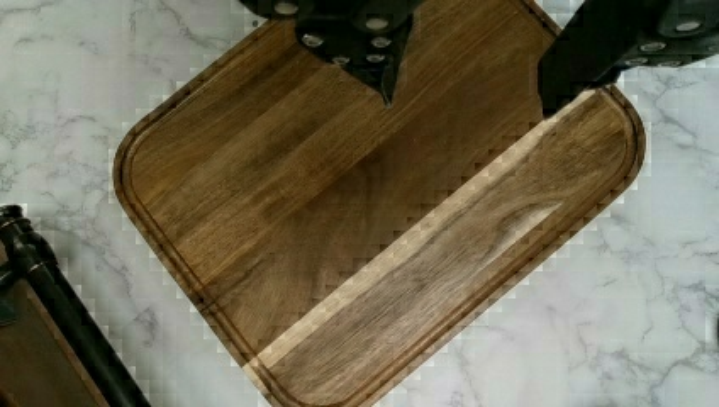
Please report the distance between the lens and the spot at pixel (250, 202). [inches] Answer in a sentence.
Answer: In this image, the depth of the spot at pixel (250, 202) is roughly 17.5 in.
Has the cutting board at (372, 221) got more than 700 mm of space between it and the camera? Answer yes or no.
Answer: No
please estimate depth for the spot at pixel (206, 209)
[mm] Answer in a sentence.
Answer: Measured from the camera, the spot at pixel (206, 209) is 447 mm away.
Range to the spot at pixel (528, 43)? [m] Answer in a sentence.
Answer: The spot at pixel (528, 43) has a depth from the camera of 0.458 m.
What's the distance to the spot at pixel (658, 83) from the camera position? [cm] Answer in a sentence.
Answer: The spot at pixel (658, 83) is at a depth of 45.8 cm.
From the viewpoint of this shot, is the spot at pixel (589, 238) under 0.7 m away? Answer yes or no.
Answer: Yes
